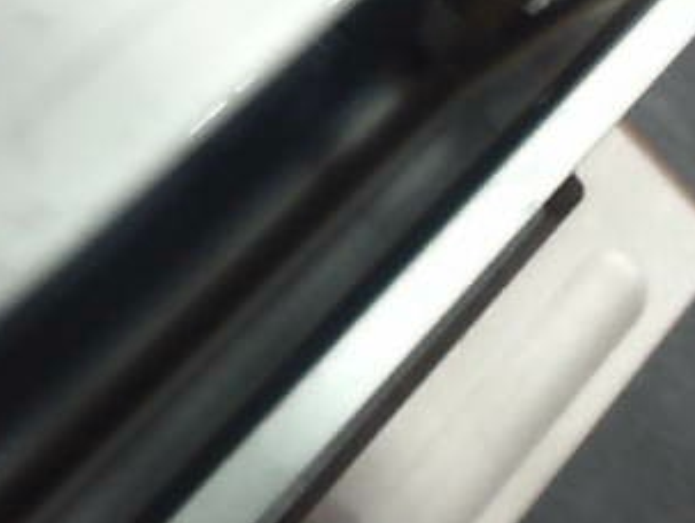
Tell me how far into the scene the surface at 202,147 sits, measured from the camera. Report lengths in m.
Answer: 0.118m
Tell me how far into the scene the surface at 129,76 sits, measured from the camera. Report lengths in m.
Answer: 0.117m
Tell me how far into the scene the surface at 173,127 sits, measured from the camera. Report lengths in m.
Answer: 0.116m
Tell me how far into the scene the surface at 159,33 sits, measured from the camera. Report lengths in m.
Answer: 0.119m
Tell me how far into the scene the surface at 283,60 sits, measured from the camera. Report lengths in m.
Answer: 0.122m
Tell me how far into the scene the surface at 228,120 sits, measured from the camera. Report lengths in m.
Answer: 0.119m
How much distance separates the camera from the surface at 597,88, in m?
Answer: 0.112m
